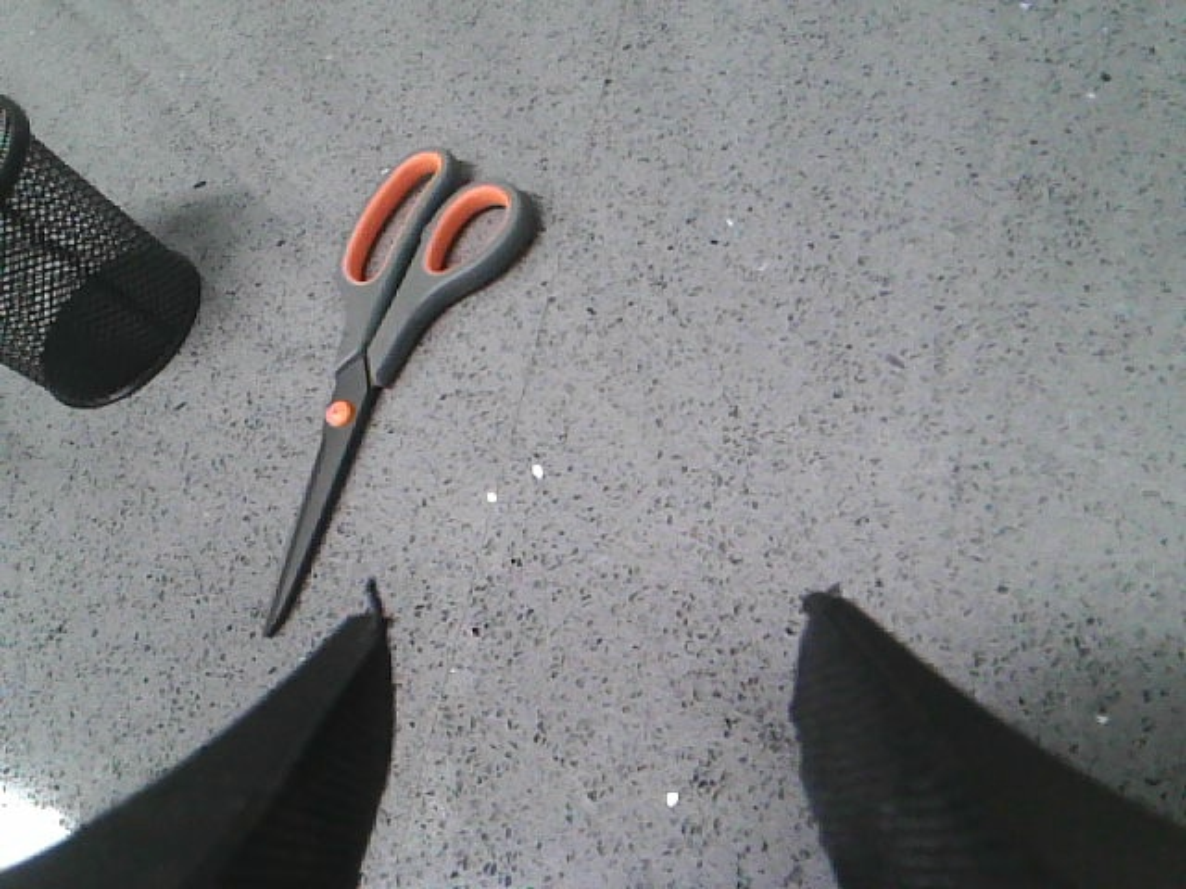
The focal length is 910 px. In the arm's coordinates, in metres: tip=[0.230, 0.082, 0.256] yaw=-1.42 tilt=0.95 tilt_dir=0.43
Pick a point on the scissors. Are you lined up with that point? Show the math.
Scissors: pixel (397, 300)
Spot straight below the gripper: (809, 811)
Gap right in the picture ≈ -0.124 m
Gap up in the picture ≈ 0.185 m
Picture right, in the arm's axes = (cos(yaw), sin(yaw)) = (cos(-1.42), sin(-1.42)) = (0.150, -0.989)
Picture up, in the arm's axes = (-sin(yaw), cos(yaw)) = (0.989, 0.150)
Move = gap right × picture right + gap up × picture up = -0.124 × (0.150, -0.989) + 0.185 × (0.989, 0.150) = (0.164, 0.150) m
Goal = tip + move = (0.230, 0.082) + (0.164, 0.150) = (0.394, 0.232) m
Length of the move = √(0.164² + 0.150²) = 0.222 m
Lined up (within 0.02 m)? 0.222 ≥ 0.02, so no
